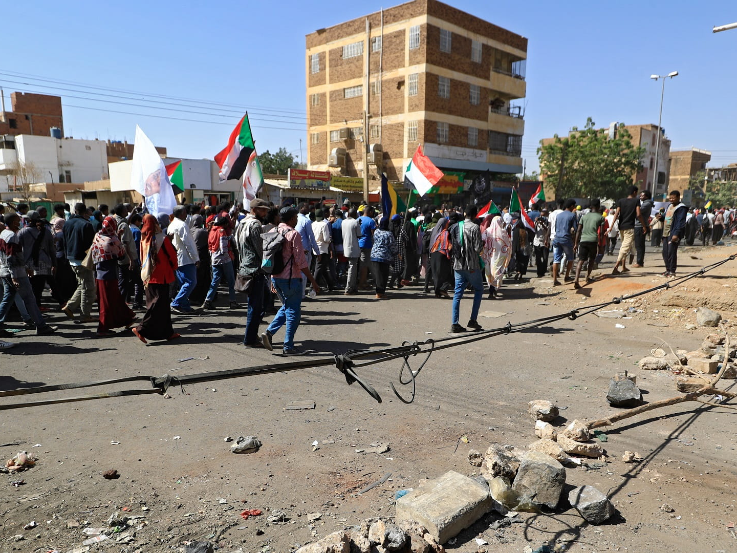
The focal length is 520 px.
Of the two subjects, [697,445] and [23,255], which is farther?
[23,255]

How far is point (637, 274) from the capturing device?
1169 cm

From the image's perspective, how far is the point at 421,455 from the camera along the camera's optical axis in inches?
152

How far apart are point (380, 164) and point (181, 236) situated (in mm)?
28833

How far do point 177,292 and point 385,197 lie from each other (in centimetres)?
475

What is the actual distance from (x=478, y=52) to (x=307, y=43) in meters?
13.2

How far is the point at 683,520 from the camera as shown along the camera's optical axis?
10.3 feet

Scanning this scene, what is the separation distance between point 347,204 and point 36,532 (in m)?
10.5

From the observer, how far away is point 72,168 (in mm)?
52955

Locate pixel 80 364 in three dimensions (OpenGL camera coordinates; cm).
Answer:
(-341, -104, -592)

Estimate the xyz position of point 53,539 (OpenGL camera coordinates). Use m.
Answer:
(-1.76, -1.48, -2.80)

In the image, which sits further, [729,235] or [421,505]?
[729,235]

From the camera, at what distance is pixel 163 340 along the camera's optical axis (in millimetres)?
6948

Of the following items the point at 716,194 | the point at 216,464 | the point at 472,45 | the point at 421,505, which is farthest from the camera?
the point at 716,194

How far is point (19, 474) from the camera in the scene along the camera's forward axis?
11.4ft

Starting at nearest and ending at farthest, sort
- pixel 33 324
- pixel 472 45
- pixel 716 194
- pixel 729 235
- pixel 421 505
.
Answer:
pixel 421 505 < pixel 33 324 < pixel 729 235 < pixel 472 45 < pixel 716 194

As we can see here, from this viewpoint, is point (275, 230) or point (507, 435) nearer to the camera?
point (507, 435)

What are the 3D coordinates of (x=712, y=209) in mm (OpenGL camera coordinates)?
(18681, 3642, -29402)

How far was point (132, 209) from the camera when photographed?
10640 mm

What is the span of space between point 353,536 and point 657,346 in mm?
5812

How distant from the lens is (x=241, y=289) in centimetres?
665

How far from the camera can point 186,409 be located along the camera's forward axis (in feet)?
15.3

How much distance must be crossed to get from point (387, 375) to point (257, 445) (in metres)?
2.11
